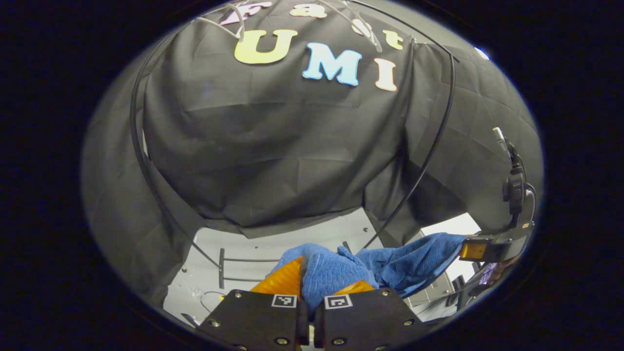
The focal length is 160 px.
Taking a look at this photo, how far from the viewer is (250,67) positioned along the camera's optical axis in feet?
1.71

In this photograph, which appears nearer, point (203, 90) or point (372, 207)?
point (203, 90)

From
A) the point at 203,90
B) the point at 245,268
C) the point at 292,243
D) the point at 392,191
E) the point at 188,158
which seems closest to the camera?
the point at 203,90

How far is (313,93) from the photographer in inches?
27.29

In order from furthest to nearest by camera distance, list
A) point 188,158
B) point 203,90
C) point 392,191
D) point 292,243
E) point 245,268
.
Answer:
point 392,191 > point 292,243 > point 245,268 > point 188,158 > point 203,90

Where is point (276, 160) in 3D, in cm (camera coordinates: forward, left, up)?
(79.4, 18.5, 10.4)

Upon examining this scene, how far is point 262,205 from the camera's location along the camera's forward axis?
909 millimetres

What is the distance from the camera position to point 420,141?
782mm

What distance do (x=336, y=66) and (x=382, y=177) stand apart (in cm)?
97.1

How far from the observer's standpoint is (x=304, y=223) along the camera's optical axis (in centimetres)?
105.8

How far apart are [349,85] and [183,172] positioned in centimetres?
106.6

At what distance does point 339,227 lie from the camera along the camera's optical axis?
110.6 cm

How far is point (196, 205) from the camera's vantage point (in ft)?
2.50

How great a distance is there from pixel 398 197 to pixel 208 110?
55.69 inches

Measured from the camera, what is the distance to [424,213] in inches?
39.16

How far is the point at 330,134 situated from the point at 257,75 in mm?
537

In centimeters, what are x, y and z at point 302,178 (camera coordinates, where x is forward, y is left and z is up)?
(90.8, 5.6, -0.6)

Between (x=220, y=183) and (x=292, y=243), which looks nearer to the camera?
(x=220, y=183)

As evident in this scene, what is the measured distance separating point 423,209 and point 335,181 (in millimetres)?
790

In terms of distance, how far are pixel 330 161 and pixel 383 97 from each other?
592 millimetres

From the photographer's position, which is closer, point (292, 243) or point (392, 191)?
point (292, 243)

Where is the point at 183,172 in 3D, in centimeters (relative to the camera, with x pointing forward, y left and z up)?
(62.4, 68.4, 3.0)

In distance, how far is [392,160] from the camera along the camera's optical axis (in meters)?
1.13
